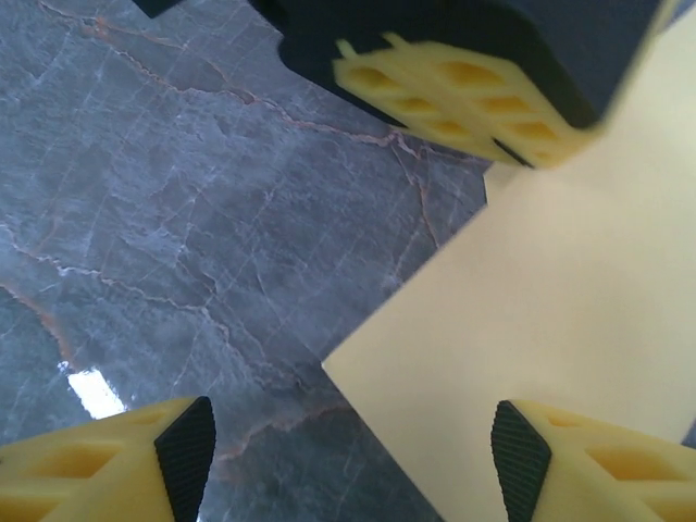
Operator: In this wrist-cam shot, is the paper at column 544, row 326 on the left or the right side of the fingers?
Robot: Right, I think.
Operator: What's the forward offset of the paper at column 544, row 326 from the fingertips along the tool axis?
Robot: The paper at column 544, row 326: 39mm.
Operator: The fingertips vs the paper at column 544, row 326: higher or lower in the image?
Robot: The fingertips are lower in the image.
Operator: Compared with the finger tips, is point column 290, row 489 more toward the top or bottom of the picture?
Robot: Point column 290, row 489 is closer to the bottom edge than the finger tips.
